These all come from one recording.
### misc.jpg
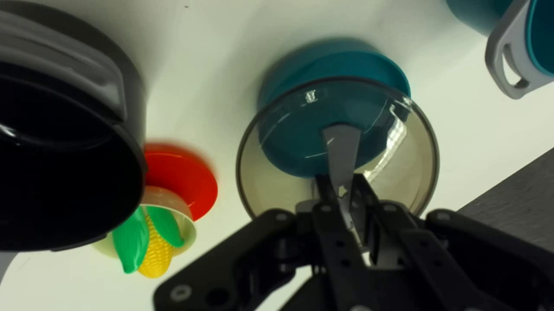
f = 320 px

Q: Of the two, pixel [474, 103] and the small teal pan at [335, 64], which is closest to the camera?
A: the small teal pan at [335, 64]
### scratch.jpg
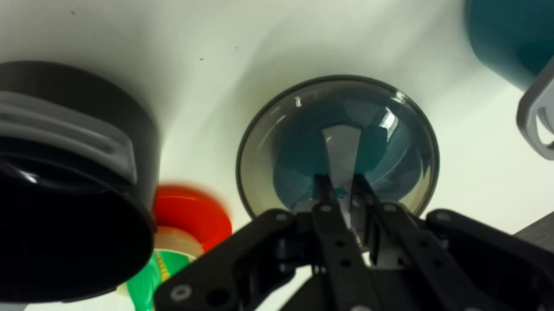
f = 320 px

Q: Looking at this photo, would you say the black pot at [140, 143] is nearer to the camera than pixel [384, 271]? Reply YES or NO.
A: NO
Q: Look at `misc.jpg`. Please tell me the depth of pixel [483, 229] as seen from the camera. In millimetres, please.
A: 113 millimeters
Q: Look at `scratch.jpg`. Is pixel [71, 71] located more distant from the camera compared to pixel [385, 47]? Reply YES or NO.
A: NO
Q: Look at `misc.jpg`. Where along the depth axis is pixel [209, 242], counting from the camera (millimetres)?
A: 334 millimeters
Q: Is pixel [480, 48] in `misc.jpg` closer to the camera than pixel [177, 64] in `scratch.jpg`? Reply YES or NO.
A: NO
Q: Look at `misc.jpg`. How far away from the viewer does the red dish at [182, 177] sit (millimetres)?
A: 257 millimeters
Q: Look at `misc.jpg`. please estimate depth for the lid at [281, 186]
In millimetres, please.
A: 193 millimeters
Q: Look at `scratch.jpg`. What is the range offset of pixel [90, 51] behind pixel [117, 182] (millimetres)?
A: 40 millimeters
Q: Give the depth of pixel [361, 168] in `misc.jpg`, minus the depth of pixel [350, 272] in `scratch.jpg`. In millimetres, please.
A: 99 millimeters
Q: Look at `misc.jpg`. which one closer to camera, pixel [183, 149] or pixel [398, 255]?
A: pixel [398, 255]
